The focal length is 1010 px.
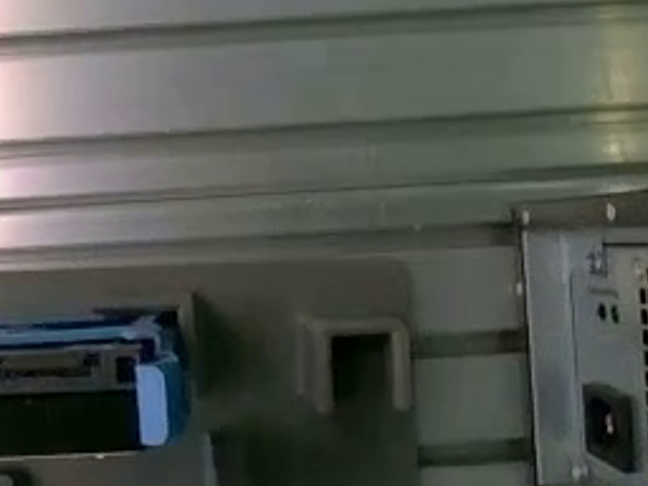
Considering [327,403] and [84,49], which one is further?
[84,49]

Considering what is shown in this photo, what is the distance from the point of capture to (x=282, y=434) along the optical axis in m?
0.36

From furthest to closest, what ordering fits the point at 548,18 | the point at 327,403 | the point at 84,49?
the point at 548,18, the point at 84,49, the point at 327,403

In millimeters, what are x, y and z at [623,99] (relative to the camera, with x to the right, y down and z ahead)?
(108, -53, 388)

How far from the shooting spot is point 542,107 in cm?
38.4

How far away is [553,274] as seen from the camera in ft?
1.22

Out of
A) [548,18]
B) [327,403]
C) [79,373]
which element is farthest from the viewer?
[548,18]

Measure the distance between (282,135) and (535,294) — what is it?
10.7cm

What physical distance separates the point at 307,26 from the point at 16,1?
108 mm

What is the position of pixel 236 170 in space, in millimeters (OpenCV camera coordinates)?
(-32, -27, 369)

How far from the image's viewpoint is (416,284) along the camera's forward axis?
378mm

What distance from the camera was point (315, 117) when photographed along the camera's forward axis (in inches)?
14.66

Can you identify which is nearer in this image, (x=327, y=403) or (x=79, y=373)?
(x=79, y=373)

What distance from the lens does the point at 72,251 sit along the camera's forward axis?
0.36 m

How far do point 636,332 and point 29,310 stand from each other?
20.0 centimetres

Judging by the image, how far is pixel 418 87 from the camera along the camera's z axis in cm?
37.8

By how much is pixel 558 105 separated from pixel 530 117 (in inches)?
0.44

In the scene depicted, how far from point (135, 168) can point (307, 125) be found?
2.56 inches

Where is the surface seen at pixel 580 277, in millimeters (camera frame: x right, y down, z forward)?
(86, 11, 361)

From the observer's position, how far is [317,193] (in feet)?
1.22

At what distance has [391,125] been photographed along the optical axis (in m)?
0.38

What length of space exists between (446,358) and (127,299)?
118 mm
